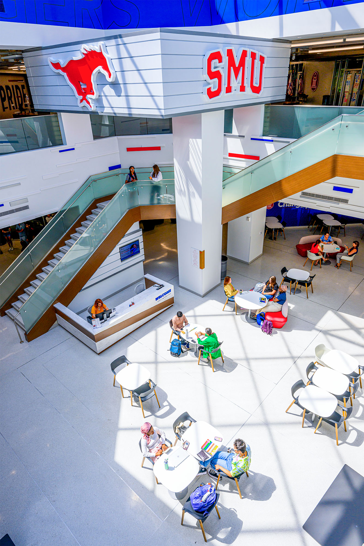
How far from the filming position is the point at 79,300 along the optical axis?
9805mm

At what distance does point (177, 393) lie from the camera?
7.00m

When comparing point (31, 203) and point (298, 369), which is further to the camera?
point (31, 203)

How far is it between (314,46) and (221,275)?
7.43m

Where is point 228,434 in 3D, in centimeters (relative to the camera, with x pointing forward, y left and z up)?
(608, -85, -293)

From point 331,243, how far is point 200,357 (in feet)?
22.1

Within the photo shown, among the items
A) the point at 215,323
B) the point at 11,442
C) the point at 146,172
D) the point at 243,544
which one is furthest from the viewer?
the point at 146,172

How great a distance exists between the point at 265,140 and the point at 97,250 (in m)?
6.13

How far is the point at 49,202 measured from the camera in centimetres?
1008

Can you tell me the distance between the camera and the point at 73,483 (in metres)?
5.46

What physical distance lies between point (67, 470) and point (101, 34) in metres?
11.5

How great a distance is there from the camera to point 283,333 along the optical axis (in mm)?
8539

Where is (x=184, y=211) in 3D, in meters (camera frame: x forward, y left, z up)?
(9.40, -0.06, 1.73)

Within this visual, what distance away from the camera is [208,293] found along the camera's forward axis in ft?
34.0

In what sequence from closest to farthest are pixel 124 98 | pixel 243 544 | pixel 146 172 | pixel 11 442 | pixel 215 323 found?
pixel 243 544
pixel 11 442
pixel 124 98
pixel 215 323
pixel 146 172

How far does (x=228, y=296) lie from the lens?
9422 mm

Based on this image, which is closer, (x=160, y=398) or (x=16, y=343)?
(x=160, y=398)

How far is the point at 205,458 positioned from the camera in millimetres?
5191

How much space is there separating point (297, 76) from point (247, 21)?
18.1 ft

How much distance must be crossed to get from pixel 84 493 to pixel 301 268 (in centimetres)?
922

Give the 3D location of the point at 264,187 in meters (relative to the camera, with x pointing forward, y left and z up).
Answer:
(8.91, -2.18, 2.28)

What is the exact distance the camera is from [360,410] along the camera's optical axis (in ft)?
21.3

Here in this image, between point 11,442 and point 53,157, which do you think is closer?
point 11,442
